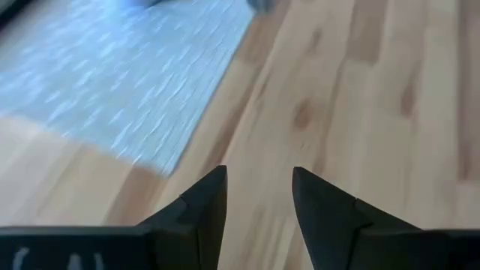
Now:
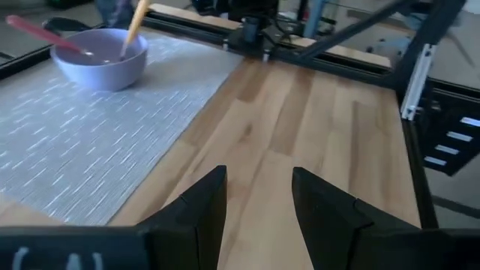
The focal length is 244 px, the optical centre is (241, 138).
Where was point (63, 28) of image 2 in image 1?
out of view
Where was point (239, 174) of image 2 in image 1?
[312, 95]
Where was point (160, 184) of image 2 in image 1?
[224, 113]
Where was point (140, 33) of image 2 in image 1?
out of view
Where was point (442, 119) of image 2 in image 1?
out of view
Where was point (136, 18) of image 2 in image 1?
out of view
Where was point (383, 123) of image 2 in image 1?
out of view
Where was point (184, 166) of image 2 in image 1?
[246, 91]
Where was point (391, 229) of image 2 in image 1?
on the gripper
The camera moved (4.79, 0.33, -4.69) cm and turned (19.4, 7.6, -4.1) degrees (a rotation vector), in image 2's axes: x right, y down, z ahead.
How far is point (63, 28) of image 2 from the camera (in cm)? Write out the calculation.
Match in image 1: out of view, so can't triangulate
Estimated depth ≈ 56.2 cm
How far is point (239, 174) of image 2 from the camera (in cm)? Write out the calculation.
Match in image 1: (312, 95)
Lens distortion: small
Corrected for the turn = (312, 95) rotated by (-19.4, -7.6, 4.1) degrees = (278, 182)
Parallax in x = 278 − 239 = 39 px
Pixels from centre = 278 − 241 = 37 px
Depth = (focal length × move right − pixels from centre × move ahead) ÷ parallax = (244 × 4.79 − 37 × (-4.69)) ÷ 39 = (1168.76 − (-173.53)) ÷ 39 = 1342.29 ÷ 39 = 34.4 cm
